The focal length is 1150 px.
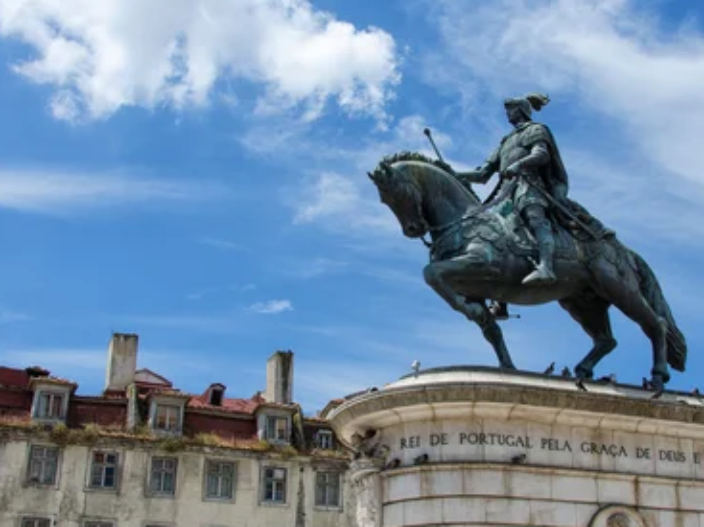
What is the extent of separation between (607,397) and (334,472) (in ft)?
96.4

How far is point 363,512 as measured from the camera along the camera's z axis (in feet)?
53.8

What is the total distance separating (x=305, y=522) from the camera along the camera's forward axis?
4349cm

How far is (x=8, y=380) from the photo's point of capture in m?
43.3

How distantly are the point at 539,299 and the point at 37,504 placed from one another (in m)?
27.9

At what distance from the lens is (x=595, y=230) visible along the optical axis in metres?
18.1

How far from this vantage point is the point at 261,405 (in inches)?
1761

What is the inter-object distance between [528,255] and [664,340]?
2.87 metres

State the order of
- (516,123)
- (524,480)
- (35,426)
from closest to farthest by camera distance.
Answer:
(524,480) < (516,123) < (35,426)

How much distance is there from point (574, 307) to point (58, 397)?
27.9m

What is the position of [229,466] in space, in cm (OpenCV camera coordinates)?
(-458, 762, 4351)

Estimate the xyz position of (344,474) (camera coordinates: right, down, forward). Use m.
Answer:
(-0.29, 8.14, 44.57)

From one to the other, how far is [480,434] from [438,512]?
1235mm

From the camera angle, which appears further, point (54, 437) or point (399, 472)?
point (54, 437)

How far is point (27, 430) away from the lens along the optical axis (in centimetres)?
4126

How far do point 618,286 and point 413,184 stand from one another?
362 cm

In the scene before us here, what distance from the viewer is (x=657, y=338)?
18.4m

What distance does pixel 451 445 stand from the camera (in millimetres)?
15753

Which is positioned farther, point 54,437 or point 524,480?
point 54,437

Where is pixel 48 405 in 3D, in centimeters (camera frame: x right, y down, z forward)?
(-1095, 514, 4240)

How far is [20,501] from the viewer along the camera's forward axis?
40458 mm

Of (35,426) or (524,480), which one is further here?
(35,426)

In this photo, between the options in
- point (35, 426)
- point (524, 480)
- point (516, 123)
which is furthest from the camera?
point (35, 426)
